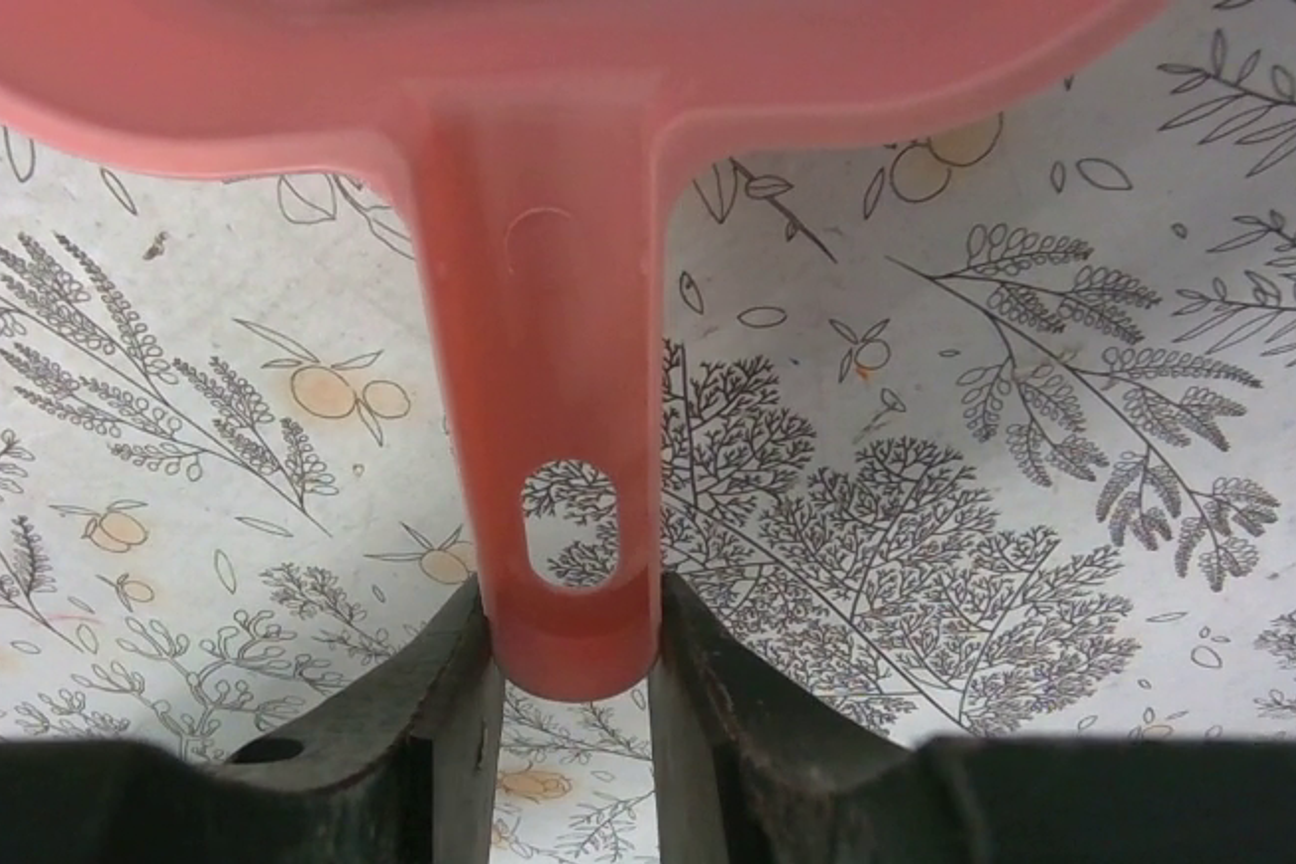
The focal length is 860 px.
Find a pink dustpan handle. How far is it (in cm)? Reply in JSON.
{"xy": [534, 213], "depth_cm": 9.0}
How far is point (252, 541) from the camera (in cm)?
17.5
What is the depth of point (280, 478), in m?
0.163
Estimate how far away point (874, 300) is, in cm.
13.3
